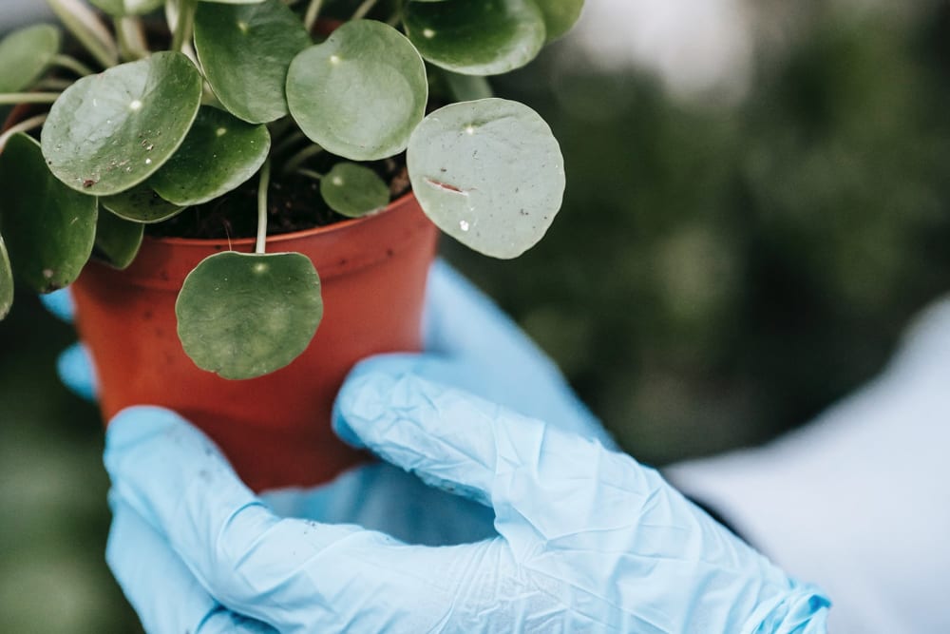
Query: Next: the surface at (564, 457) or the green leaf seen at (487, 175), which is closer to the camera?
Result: green leaf seen at (487, 175)
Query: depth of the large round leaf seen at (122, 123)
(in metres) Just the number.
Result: 0.302
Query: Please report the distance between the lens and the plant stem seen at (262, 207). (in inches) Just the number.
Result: 12.6
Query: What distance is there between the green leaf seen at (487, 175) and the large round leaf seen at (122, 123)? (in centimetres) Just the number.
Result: 9.4
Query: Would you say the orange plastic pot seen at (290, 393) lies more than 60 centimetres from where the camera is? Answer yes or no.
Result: no
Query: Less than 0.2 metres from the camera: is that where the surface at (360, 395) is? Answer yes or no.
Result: no
